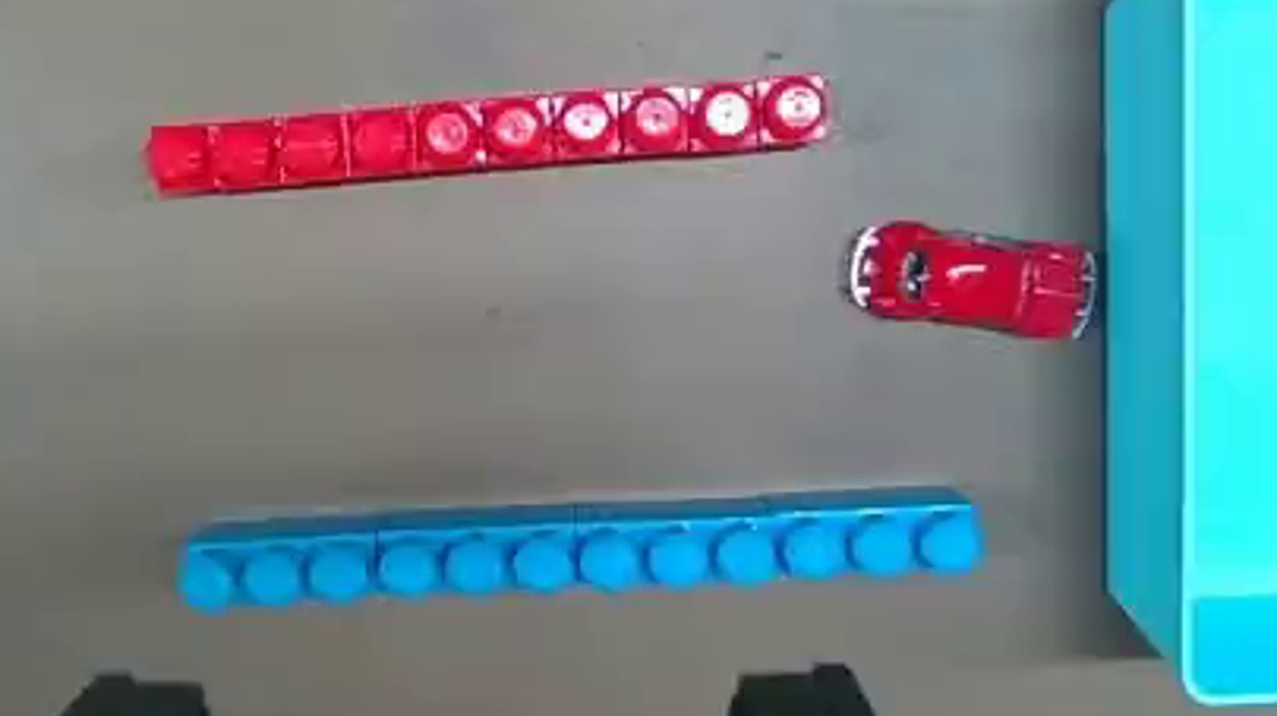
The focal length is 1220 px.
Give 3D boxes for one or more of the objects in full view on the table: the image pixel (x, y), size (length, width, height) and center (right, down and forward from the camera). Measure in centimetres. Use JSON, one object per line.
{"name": "blue toy brick strip", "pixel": [619, 547], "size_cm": [36.9, 3.5, 5.4], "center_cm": [-2.9, 8.7, 59.1]}
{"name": "red toy car", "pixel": [900, 269], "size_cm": [10.9, 4.5, 2.3], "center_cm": [15.8, -3.7, 59.5]}

